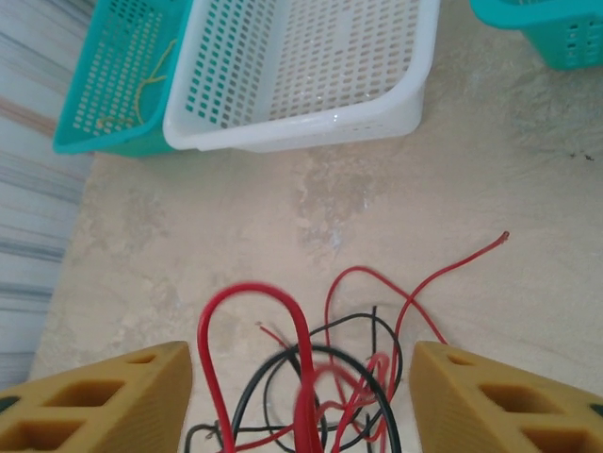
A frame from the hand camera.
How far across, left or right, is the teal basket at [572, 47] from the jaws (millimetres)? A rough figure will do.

173 millimetres to the right

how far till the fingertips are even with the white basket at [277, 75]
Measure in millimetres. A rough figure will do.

approximately 409 millimetres

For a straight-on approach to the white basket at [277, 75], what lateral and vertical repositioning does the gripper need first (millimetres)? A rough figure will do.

32 millimetres to the left, 32 millimetres up

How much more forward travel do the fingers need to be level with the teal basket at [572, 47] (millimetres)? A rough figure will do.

approximately 196 millimetres

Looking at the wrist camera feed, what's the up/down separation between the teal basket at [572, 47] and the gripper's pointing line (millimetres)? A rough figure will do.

67 millimetres up

